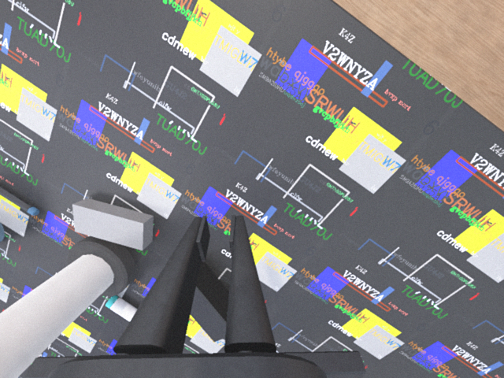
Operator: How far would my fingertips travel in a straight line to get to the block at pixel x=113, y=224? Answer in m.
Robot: 0.199 meters.
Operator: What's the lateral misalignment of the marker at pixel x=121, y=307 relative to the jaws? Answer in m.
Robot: 0.171 meters left.
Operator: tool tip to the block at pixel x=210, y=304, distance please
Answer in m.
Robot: 0.170 meters.
